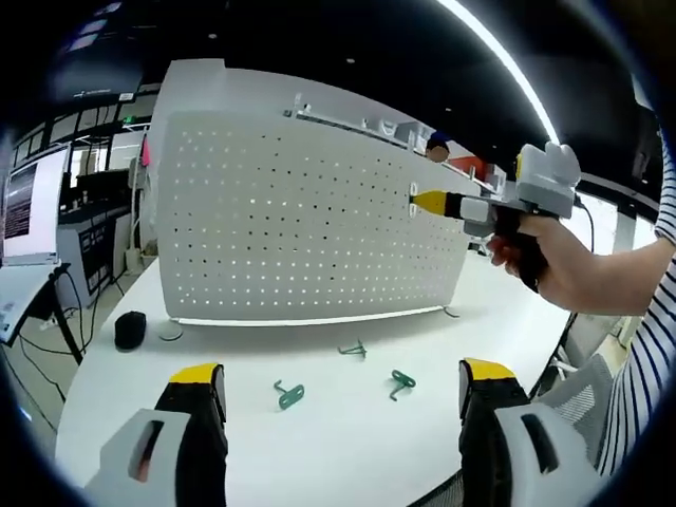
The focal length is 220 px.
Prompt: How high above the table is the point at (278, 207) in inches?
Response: about 8.8 in

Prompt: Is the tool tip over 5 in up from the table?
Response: yes

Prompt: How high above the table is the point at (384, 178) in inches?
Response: about 12.0 in

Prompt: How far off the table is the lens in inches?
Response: about 10.3 in

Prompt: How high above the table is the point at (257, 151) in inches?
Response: about 12.2 in

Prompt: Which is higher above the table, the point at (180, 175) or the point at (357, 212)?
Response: the point at (180, 175)

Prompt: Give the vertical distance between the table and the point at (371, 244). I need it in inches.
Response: about 6.8 in

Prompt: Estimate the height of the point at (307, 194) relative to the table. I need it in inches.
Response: about 9.9 in

